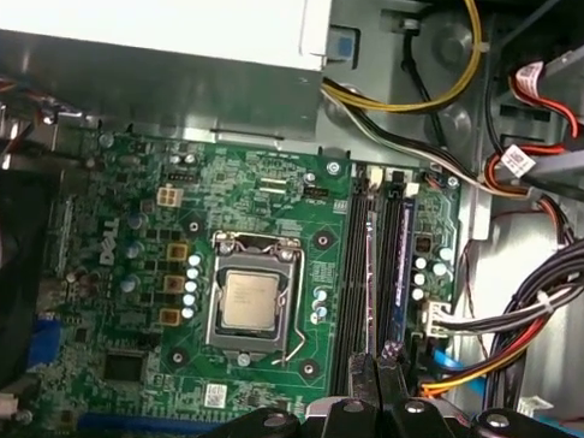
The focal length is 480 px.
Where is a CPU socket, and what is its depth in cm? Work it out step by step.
Location: (257, 268)
Edges: (250, 355), (260, 235)
Size in the image = √((260 - 250)² + (355 - 235)²) = 120 px
Actual size ≈ 6.8 cm
Depth = focal length · actual size / size in the image = 480 · 6.8 / 120 = 27.2 cm
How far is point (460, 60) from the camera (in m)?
0.305
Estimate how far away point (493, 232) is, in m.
0.305
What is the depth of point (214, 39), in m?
0.141
